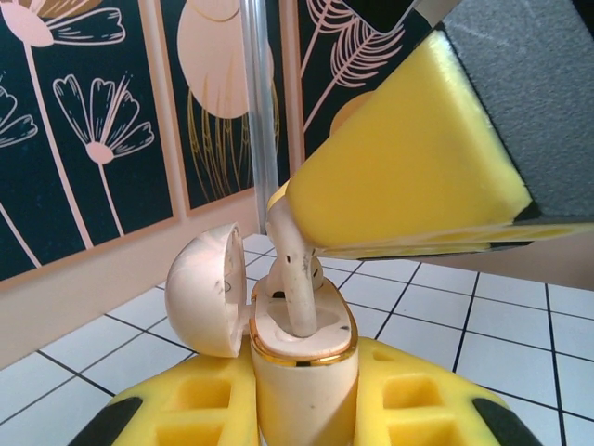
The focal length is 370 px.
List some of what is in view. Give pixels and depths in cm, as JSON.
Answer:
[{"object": "charging case", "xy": [302, 366], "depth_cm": 6.5}, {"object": "lid", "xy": [208, 290], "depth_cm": 6.7}]

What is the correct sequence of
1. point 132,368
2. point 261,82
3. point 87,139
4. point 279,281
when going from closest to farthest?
point 279,281 < point 132,368 < point 87,139 < point 261,82

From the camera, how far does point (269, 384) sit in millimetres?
68

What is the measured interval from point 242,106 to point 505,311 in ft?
2.099

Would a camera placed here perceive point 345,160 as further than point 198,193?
No

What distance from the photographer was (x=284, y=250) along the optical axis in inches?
2.90

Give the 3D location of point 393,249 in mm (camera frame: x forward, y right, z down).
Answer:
(86, 23, 6)

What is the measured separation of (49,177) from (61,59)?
6.17 inches

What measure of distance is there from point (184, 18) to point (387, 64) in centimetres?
37.9

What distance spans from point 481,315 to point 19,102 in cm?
67.4

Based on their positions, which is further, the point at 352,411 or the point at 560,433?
the point at 560,433

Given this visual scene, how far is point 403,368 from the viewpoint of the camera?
2.85 inches

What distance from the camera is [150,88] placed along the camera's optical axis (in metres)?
0.607

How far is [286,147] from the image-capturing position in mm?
852

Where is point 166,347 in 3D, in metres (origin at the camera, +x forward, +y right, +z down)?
(0.491, -0.173, 0.165)

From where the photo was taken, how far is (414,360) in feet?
0.248

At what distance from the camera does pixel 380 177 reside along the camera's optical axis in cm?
6.4

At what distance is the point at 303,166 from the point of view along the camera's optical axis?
72 mm
